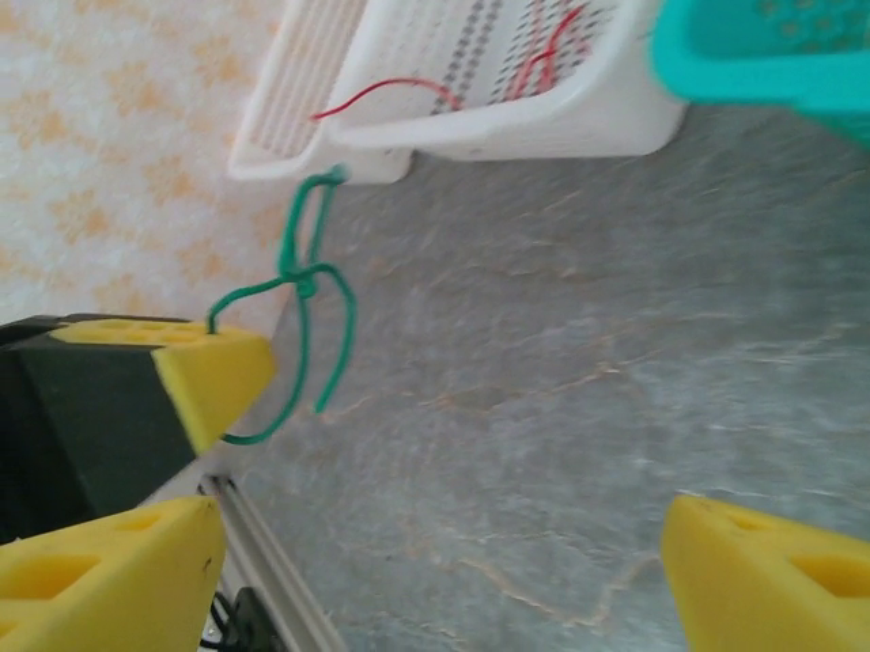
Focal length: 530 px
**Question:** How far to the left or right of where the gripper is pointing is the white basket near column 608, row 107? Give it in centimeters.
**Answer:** Right 7.5 cm

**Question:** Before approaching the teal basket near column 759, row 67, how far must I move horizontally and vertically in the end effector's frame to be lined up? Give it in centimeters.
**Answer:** Right 9.1 cm, up 7.2 cm

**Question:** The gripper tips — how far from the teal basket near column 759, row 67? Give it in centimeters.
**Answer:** 15.3 cm

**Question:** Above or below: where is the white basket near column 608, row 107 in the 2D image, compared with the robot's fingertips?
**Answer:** Above

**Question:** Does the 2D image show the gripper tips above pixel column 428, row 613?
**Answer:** Yes

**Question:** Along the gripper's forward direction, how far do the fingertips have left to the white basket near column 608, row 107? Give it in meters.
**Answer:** 0.186 m

